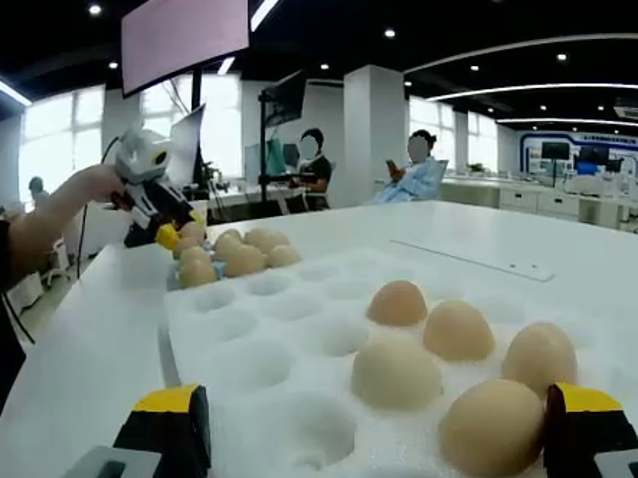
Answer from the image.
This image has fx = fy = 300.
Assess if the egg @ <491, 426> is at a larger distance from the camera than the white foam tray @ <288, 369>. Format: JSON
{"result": false}
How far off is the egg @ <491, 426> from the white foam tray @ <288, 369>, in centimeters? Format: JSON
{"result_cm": 10.5}
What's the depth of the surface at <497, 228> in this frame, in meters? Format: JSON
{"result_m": 0.622}
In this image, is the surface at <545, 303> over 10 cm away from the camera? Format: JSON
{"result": true}
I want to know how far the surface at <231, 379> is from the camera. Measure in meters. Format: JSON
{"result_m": 0.143}
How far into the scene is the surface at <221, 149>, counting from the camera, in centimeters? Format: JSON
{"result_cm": 460.1}
